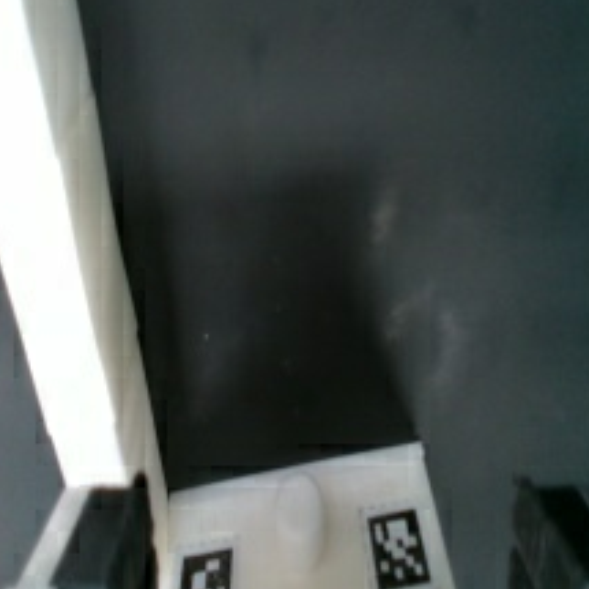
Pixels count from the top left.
1. Depth check: which is nearer the camera, the surface at 568,409 or the surface at 489,56?
a) the surface at 489,56
b) the surface at 568,409
a
2. Distance of the surface at 187,510 relative to the surface at 568,409?
a) 1.9 cm
b) 8.3 cm
c) 17.4 cm
d) 3.9 cm
c
3. Is the surface at 373,406 less than 26 cm away from where the picture was taken?
a) No
b) Yes
b
4. Report the depth value at the surface at 316,31.
a) 13.6 cm
b) 22.1 cm
a
5. Range to the surface at 582,319?
a) 9.1 cm
b) 36.1 cm
c) 18.1 cm
c
